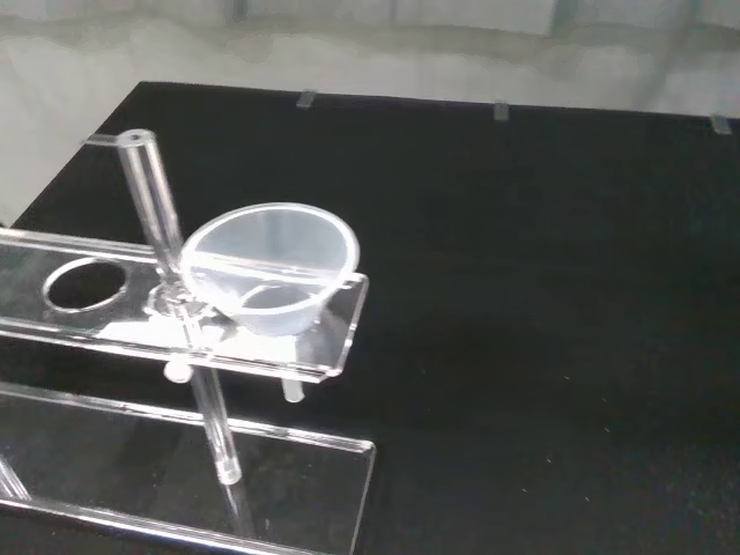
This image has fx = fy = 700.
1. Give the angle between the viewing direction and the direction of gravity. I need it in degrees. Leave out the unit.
48
